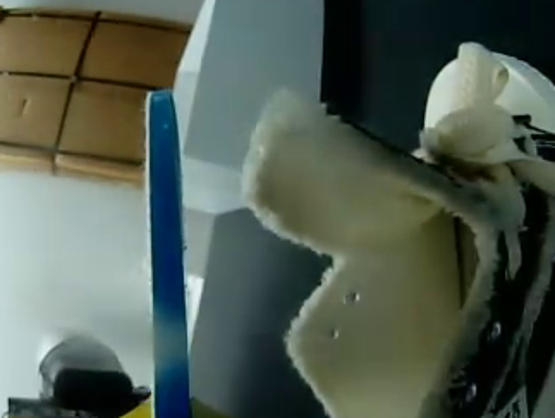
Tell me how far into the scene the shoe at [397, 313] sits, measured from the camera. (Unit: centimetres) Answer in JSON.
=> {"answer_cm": 15.0}
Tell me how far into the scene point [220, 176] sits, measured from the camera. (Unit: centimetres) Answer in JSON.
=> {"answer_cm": 40.1}
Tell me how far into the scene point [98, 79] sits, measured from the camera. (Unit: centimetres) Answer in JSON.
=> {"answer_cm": 134.5}
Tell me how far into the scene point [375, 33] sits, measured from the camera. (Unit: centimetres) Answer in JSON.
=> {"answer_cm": 32.5}
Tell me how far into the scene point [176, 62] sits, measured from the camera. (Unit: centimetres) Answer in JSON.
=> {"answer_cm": 146.6}
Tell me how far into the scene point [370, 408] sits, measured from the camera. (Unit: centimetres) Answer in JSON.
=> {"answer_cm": 14.4}
